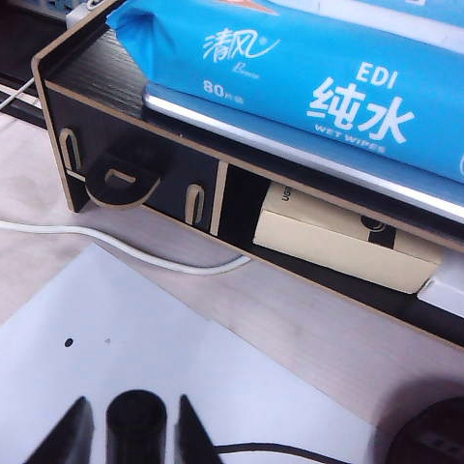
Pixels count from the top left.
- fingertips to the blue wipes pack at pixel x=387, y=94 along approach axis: 0.10 meters
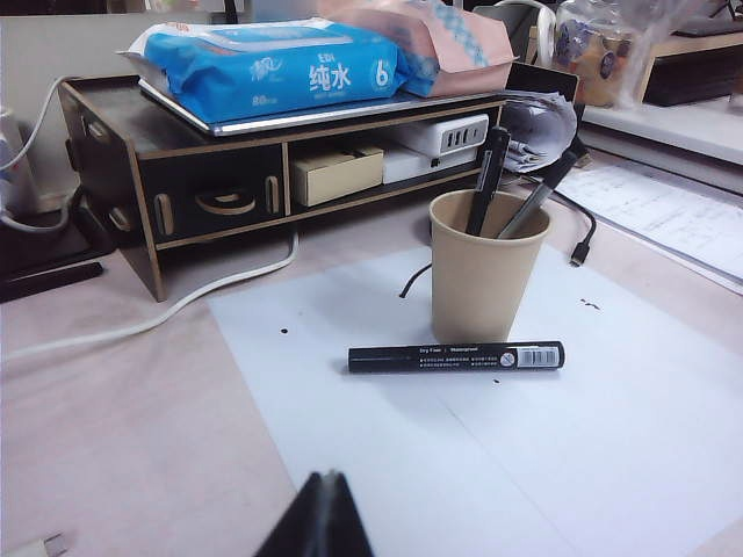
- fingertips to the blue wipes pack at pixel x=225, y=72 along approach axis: 0.31 meters
